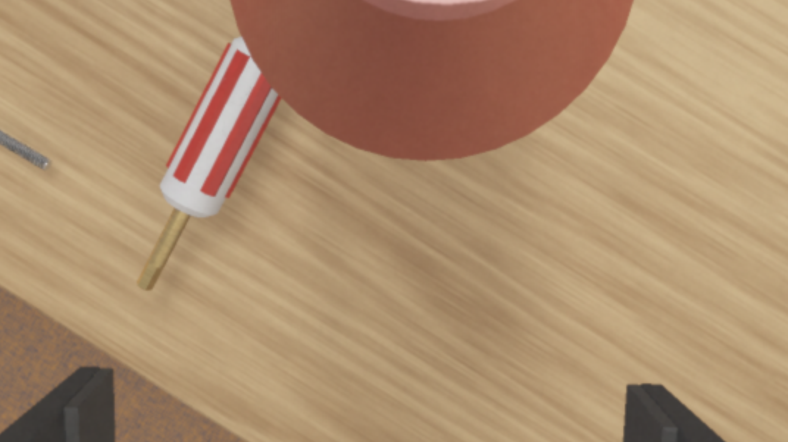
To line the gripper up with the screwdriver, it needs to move 0.052 m left.
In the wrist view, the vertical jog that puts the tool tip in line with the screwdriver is 0.040 m up.
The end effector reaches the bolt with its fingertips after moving 0.133 m left, 0.040 m up and 0.132 m forward.
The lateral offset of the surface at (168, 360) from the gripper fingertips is 0.077 m left.
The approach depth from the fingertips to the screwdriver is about 0.110 m.
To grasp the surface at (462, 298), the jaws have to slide right.
